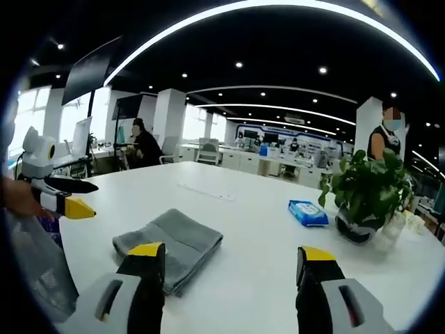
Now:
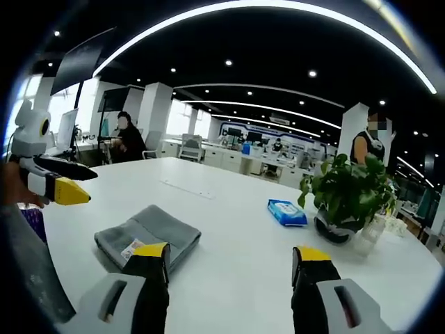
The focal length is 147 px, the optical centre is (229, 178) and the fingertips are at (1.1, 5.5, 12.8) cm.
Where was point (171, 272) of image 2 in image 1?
[192, 275]
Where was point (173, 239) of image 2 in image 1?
[194, 242]
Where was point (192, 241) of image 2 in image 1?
[214, 244]
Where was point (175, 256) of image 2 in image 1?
[197, 259]
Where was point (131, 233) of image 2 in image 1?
[151, 237]
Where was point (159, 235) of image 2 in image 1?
[179, 238]
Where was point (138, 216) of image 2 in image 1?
[157, 220]
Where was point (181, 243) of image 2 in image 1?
[202, 246]
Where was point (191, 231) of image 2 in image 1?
[213, 234]
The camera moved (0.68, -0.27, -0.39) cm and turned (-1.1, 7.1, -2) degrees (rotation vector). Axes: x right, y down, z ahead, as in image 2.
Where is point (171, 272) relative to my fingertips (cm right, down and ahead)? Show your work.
In image 1: (192, 275)
Lens distortion: too large to triangulate
Estimated depth: about 20.7 cm
Right of the camera: about -10.2 cm
Down from the camera: about 16.8 cm
From the fingertips = (right, down, depth) - fingertips = (-10.2, 16.8, 20.7) - (1.1, 5.5, 12.8) = (-11.3, 11.3, 7.9) cm
If I closed now, would that point be between the fingertips? no
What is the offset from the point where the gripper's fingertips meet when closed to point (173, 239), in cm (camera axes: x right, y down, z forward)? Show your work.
In image 1: (194, 242)
Lens distortion: too large to triangulate
Estimated depth: about 25.2 cm
Right of the camera: about -10.8 cm
Down from the camera: about 11.8 cm
From the fingertips = (right, down, depth) - fingertips = (-10.8, 11.8, 25.2) - (1.1, 5.5, 12.8) = (-11.9, 6.3, 12.4) cm
If I closed now, would that point be between the fingertips? no
